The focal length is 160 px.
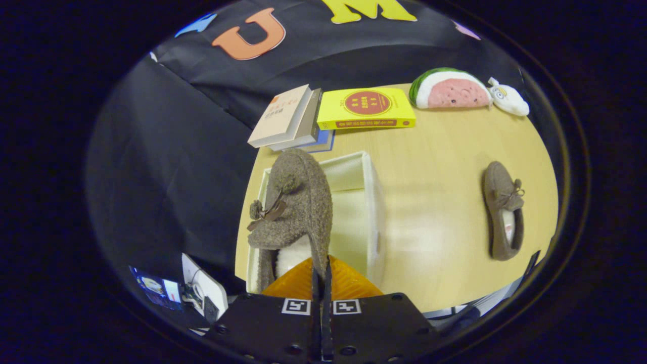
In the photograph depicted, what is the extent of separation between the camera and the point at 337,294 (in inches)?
3.01

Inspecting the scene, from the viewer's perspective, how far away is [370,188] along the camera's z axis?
0.623 feet

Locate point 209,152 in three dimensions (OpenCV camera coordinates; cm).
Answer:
(-65.9, -20.7, 70.3)

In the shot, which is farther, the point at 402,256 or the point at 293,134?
the point at 293,134

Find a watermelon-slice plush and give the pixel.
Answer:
(450,90)

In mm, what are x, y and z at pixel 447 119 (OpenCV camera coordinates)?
(357, -226, 351)

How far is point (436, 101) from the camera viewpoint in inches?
12.80

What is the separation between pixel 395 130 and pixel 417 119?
8.9cm

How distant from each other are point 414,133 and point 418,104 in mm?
128

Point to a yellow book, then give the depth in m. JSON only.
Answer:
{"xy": [367, 108], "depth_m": 0.397}

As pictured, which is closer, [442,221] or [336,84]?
[442,221]

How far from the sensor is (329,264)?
0.12 m

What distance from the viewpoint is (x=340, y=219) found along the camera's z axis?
35.1 centimetres

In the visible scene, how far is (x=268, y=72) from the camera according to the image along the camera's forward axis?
1.723 feet

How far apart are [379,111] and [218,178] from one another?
34.96 inches

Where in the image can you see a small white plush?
(509, 98)

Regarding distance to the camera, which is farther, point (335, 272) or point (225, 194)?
point (225, 194)

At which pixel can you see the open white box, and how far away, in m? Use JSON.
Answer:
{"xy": [371, 202], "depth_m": 0.183}

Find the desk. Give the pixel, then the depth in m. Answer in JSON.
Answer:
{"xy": [440, 151], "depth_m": 0.324}

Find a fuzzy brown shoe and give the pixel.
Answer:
(293, 202)

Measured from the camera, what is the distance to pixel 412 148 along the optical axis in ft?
1.18

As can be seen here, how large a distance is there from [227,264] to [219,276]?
136mm

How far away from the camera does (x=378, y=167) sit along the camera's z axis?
0.37 metres
